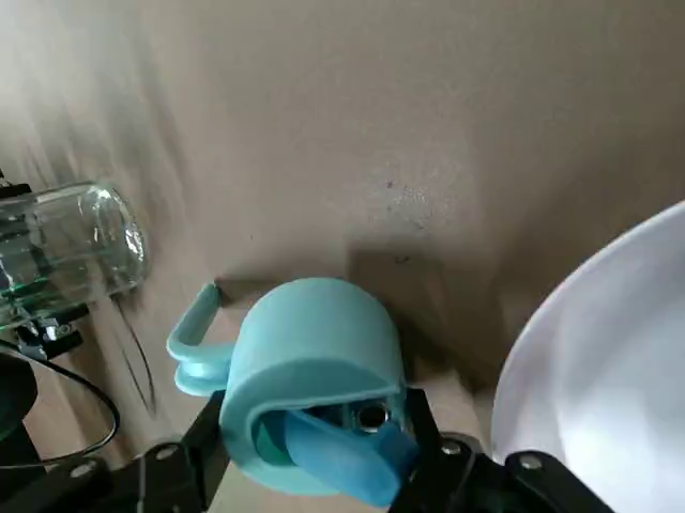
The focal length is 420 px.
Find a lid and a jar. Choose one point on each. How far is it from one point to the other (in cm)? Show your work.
Lid: pixel (311, 342), depth ≈ 11.9 cm
Jar: pixel (70, 251), depth ≈ 27.1 cm
Gap across the image ≈ 17.4 cm
Depth gap = 27.1 − 11.9 = 15.2 cm
Distance = √(gap across the image² + depth gap²) = √(17.4² + 15.2²) = 23.1 cm
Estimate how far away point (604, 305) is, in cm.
10.5
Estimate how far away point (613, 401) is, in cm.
11.5
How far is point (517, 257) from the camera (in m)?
0.12
